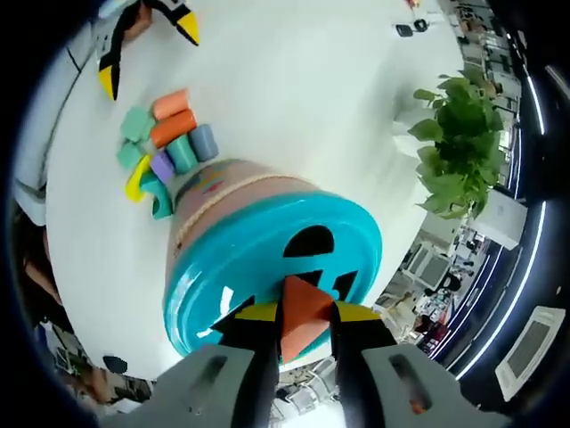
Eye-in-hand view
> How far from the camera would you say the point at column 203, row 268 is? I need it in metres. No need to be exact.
0.08
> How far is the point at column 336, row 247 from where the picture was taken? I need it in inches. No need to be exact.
5
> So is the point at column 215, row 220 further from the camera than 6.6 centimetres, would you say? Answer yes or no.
Yes
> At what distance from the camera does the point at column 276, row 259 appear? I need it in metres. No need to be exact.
0.11
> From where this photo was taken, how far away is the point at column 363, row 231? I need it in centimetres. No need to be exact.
13
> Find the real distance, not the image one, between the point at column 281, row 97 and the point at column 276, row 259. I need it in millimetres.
252
